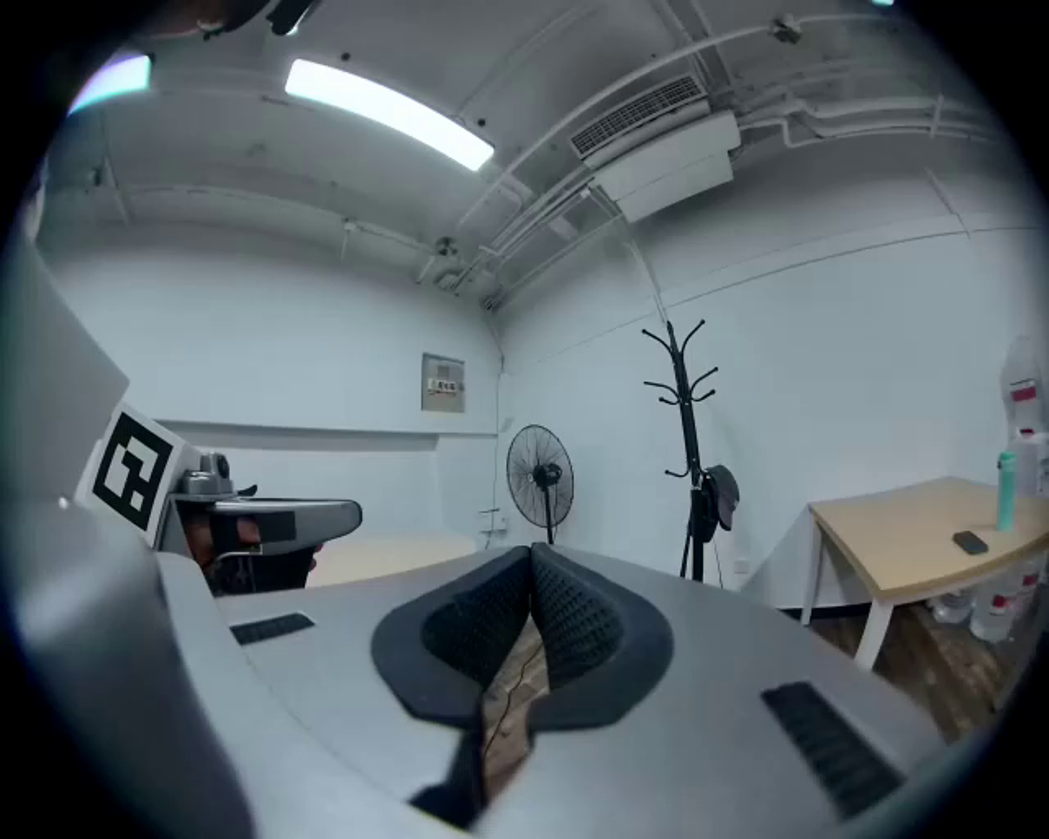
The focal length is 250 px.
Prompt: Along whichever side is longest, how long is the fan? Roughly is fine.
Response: 80 cm

